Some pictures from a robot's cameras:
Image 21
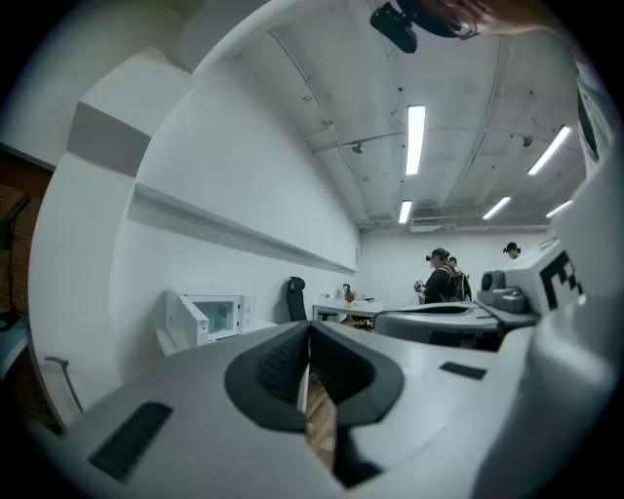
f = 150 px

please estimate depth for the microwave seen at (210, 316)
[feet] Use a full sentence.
From where the picture was taken, the microwave seen at (210, 316) is about 2.1 ft away.

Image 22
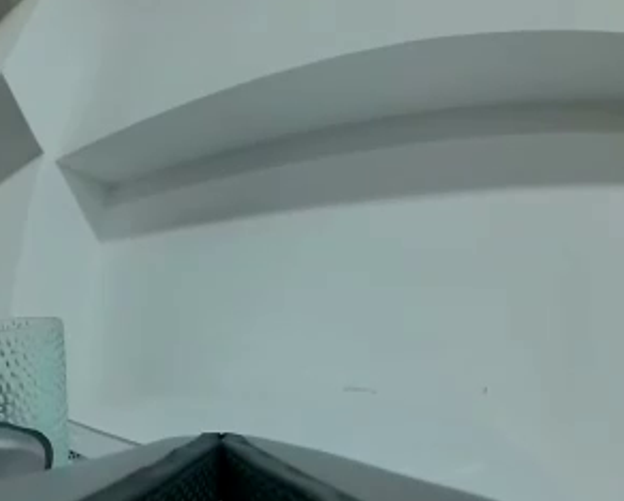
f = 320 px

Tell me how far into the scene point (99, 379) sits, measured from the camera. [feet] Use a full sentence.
The distance between the lens and point (99, 379) is 1.8 ft.

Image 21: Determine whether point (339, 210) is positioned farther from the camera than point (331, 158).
Yes.

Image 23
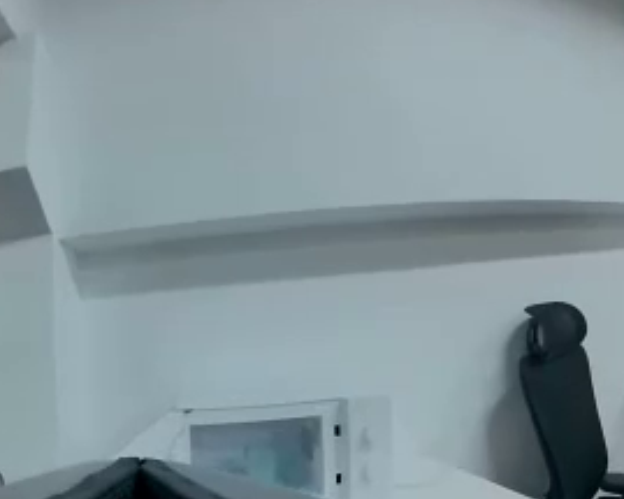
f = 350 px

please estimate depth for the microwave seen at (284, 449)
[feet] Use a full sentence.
The estimated depth of the microwave seen at (284, 449) from the camera is 2.3 ft.

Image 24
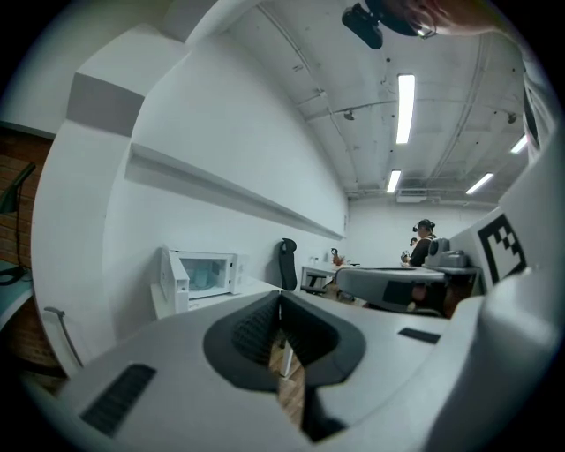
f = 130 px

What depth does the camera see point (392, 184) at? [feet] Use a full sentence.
Looking through the camera, point (392, 184) is about 8.8 ft away.

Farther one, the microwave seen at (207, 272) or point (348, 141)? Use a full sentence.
Between the microwave seen at (207, 272) and point (348, 141), the object deeper in the scene is point (348, 141).

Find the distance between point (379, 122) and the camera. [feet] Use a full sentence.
Point (379, 122) sits 5.1 ft from the camera.

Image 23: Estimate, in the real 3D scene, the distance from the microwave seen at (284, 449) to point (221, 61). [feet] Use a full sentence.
The 3D distance between the microwave seen at (284, 449) and point (221, 61) comes to 3.6 ft.

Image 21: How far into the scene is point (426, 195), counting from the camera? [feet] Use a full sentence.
Point (426, 195) has a depth from the camera of 9.5 ft.

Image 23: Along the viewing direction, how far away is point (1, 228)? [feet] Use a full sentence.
From the lens, point (1, 228) is about 2.2 ft away.

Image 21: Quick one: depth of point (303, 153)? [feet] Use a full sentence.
Relative to the camera, point (303, 153) sits at a depth of 5.8 ft.

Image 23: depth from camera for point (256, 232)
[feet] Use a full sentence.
Along the camera's viewing axis, point (256, 232) is 3.5 ft out.

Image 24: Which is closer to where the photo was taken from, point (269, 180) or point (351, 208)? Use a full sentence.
The nearer to the camera, of point (269, 180) and point (351, 208), is point (269, 180).

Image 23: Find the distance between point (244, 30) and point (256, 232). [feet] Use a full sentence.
Point (244, 30) and point (256, 232) are 2.2 ft apart.

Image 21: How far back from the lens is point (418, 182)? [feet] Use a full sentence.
Relative to the camera, point (418, 182) sits at a depth of 8.4 ft.

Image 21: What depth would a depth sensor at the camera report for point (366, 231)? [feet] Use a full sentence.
The distance between the camera and point (366, 231) comes out to 16.4 ft.

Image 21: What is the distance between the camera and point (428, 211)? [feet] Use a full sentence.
Measured from the camera, point (428, 211) is 11.5 ft away.

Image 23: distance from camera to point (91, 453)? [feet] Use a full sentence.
Seen from the camera, point (91, 453) lies at a depth of 2.4 ft.

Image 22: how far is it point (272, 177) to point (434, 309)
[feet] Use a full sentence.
Measured in 3D, the distance from point (272, 177) to point (434, 309) is 1.1 ft.

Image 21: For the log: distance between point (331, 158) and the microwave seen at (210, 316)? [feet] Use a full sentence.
The microwave seen at (210, 316) lies at a distance from point (331, 158) of about 8.1 ft.

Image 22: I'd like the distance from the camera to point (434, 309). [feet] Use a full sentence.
Point (434, 309) is at a depth of 1.5 ft.

